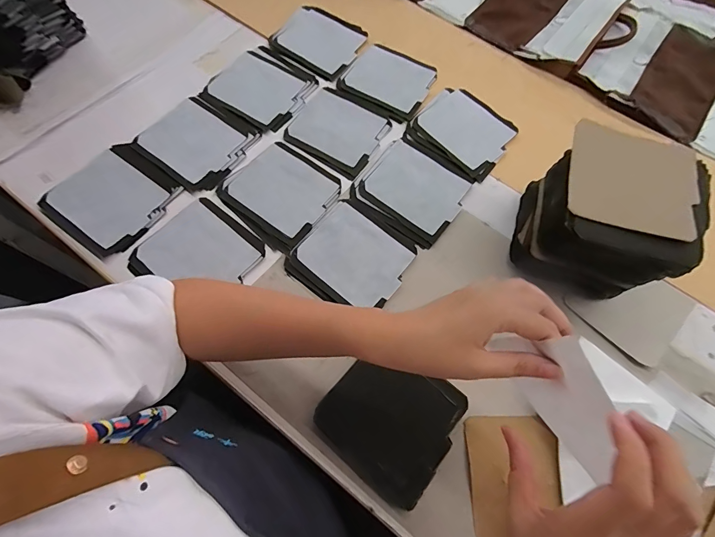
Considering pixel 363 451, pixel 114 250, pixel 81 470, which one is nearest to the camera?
pixel 81 470

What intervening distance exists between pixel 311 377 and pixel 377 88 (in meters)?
0.465

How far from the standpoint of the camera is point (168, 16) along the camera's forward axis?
0.636m

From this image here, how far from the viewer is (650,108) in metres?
0.585

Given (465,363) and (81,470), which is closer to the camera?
(81,470)

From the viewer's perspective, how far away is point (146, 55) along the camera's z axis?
0.604 meters

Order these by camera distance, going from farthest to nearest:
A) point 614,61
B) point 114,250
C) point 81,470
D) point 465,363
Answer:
point 614,61, point 114,250, point 465,363, point 81,470

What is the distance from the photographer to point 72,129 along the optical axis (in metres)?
0.534

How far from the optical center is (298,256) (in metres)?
0.481

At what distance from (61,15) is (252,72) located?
0.970ft

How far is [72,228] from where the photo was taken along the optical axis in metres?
0.476

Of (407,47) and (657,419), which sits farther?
(407,47)

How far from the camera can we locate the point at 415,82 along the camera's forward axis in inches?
23.78

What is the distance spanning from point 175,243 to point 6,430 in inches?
12.67

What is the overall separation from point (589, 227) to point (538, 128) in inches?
10.98

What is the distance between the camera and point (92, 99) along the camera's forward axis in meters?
0.562

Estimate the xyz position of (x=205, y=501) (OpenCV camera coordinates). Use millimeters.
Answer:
(-102, 156, 245)

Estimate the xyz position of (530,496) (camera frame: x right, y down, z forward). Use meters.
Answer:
(0.118, 0.156, 0.250)

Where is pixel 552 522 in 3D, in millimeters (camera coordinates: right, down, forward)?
(120, 156, 226)

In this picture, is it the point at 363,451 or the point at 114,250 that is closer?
the point at 363,451

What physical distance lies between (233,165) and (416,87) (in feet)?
1.050

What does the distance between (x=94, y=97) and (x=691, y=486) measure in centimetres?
78.6

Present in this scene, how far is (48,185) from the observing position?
0.492 meters
